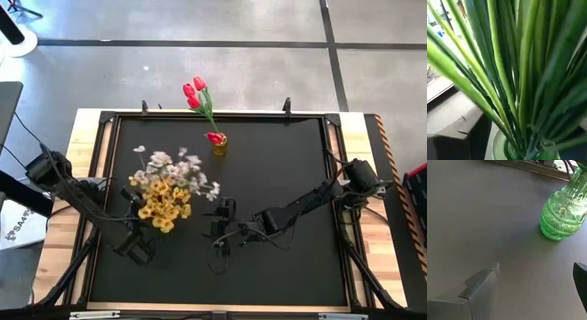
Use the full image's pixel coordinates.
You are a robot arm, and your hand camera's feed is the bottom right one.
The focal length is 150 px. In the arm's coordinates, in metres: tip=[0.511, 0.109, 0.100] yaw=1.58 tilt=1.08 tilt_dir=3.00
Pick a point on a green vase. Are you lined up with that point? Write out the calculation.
Green vase: pixel (565, 211)
Going straight down, the gripper lands at: (513, 308)
Gap right in the picture ≈ 0.059 m
Gap up in the picture ≈ 0.125 m
Picture right, in the arm's axes = (cos(yaw), sin(yaw)) = (cos(1.58), sin(1.58)) = (-0.009, 1.000)
Picture up, in the arm's axes = (-sin(yaw), cos(yaw)) = (-1.000, -0.009)
Move = gap right * picture right + gap up * picture up = 0.059 * (-0.009, 1.000) + 0.125 * (-1.000, -0.009) = (-0.126, 0.058) m
Goal = tip + move = (0.511, 0.109) + (-0.126, 0.058) = (0.385, 0.167) m
Distance to move = sqrt((-0.126)^2 + 0.058^2) = 0.139 m
Lined up (within 0.02 m)? 0.139 >= 0.02, so no
